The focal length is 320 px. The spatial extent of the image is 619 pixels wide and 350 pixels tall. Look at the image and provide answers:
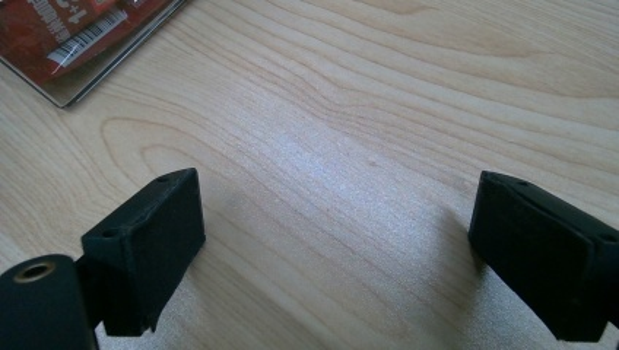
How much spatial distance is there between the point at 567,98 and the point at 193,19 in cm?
16.1

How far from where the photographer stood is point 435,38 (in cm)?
13.9

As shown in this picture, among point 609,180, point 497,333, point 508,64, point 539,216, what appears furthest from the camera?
point 508,64

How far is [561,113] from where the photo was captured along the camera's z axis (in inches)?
4.80

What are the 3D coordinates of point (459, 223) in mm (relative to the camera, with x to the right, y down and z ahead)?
(49, 16, 102)

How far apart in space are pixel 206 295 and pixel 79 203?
0.177 feet

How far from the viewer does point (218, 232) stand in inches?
3.95

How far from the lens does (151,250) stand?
2.55 inches

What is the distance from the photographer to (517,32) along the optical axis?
14.2cm

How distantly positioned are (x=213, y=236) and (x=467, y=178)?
3.44 inches

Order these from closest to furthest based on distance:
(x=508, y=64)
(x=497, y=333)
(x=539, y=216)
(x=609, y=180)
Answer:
(x=539, y=216) < (x=497, y=333) < (x=609, y=180) < (x=508, y=64)

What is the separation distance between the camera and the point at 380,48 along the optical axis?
13.6 centimetres

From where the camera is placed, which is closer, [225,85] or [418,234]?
[418,234]

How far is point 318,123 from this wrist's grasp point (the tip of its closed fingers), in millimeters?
27

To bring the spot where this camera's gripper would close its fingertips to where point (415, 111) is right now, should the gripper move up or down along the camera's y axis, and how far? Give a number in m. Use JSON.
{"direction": "up", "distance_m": 0.031}

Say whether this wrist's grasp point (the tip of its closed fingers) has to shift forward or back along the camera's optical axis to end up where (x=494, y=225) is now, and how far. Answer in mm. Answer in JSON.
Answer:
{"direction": "back", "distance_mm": 33}

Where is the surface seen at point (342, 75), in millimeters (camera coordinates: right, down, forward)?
(14, -41, 129)

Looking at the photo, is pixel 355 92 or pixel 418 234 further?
pixel 355 92

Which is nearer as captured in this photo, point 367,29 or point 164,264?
point 164,264

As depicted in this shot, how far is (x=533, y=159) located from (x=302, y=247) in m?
0.09

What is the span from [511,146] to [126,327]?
129 mm

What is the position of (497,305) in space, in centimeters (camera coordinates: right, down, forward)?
(5.5, 3.8, 9.2)

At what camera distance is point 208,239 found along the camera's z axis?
0.326 ft

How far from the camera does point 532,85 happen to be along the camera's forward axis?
128 millimetres

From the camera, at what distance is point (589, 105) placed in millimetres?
124

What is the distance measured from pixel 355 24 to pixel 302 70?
37 millimetres

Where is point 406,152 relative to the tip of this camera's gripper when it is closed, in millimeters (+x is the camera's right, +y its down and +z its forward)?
(26, -15, 1)
